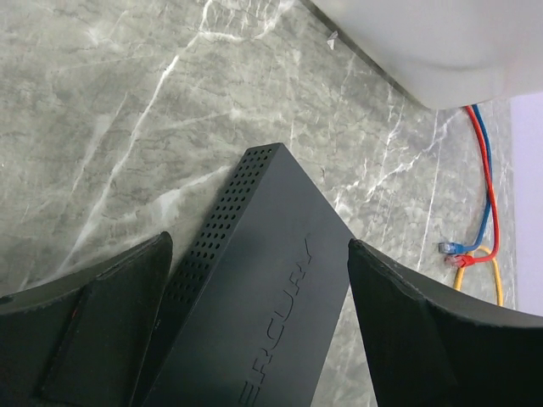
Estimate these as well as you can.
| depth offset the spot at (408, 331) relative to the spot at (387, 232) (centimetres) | -21.0 |
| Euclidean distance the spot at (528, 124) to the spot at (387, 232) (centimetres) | 61.4 |
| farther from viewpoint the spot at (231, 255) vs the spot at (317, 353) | spot at (317, 353) |
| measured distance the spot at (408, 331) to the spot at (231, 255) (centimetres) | 8.2 |
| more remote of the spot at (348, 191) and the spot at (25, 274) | spot at (348, 191) |
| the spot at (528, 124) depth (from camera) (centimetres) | 68.4 |
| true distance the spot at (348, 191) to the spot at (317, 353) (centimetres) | 12.3 |
